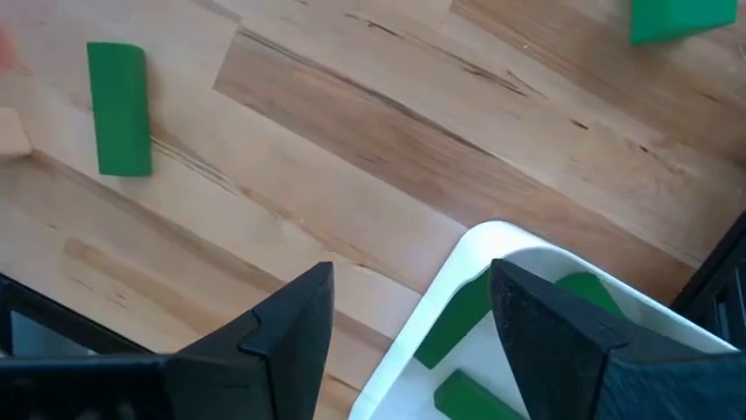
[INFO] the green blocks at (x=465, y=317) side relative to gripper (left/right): right
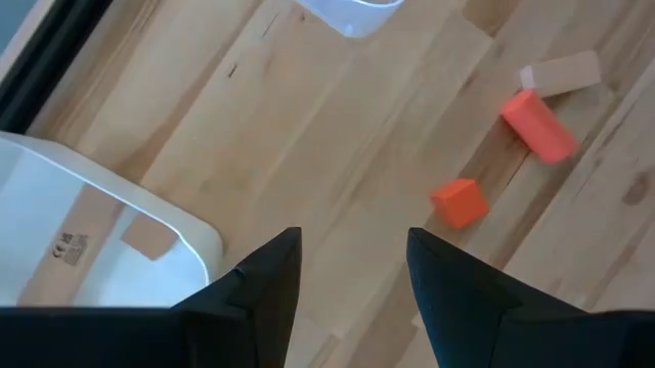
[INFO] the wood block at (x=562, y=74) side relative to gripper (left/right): right
